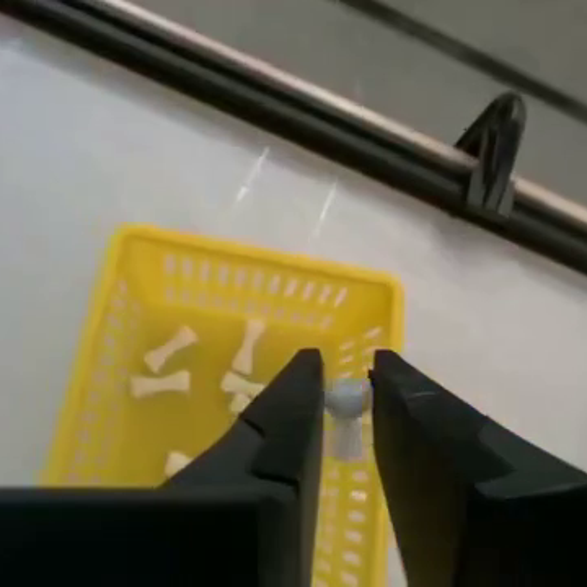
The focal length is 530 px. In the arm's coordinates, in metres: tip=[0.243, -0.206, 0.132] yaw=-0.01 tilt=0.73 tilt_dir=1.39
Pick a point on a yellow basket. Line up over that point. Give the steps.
Yellow basket: pixel (181, 279)
Where the gripper would land: (283, 437)
Gap right in the picture ≈ -0.048 m
Gap up in the picture ≈ 0.060 m
Picture right, in the arm's axes = (cos(yaw), sin(yaw)) = (cos(-0.01), sin(-0.01)) = (1.000, -0.010)
Picture up, in the arm's axes = (-sin(yaw), cos(yaw)) = (0.010, 1.000)
Move = gap right × picture right + gap up × picture up = -0.048 × (1.000, -0.010) + 0.060 × (0.010, 1.000) = (-0.047, 0.060) m
Goal = tip + move = (0.243, -0.206) + (-0.047, 0.060) = (0.196, -0.146) m
Distance to move = √((-0.047)² + 0.060²) = 0.076 m
Lined up before moving (within 0.02 m)? 0.076 ≥ 0.02, so no
